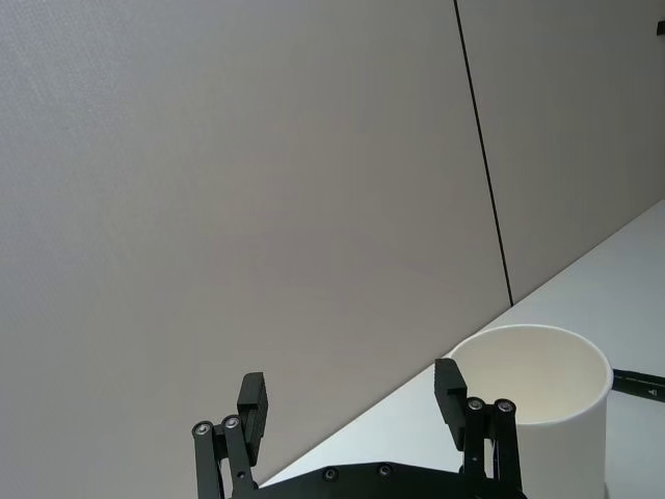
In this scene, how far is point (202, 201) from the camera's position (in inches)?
12.28

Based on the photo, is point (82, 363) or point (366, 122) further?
point (366, 122)

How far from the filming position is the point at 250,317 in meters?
0.343

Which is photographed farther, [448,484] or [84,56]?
[84,56]

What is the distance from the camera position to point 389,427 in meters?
0.387

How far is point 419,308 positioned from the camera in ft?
1.424

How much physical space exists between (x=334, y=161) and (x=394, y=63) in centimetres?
11.2

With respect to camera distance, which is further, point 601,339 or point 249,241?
point 601,339

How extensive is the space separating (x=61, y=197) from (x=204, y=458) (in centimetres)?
21.3

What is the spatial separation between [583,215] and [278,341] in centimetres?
45.9

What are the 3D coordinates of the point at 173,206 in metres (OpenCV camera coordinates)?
(-0.119, -0.027, 0.302)

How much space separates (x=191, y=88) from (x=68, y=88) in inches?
3.06

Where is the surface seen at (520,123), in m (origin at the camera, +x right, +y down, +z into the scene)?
(0.217, -0.141, 0.476)

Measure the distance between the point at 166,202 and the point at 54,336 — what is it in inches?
4.61

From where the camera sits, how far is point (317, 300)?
37.3 centimetres

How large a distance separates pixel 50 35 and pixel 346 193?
239mm

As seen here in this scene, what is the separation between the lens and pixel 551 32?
0.486 metres

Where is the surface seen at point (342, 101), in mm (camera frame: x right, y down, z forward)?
(7, -125, 359)

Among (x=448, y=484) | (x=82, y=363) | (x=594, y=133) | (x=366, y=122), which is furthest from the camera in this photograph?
(x=594, y=133)

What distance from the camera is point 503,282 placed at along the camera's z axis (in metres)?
0.494

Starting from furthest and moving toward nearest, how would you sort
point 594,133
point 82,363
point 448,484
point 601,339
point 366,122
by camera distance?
1. point 594,133
2. point 601,339
3. point 366,122
4. point 82,363
5. point 448,484

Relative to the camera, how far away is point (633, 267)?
50.8 centimetres

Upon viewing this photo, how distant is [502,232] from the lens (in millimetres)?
483
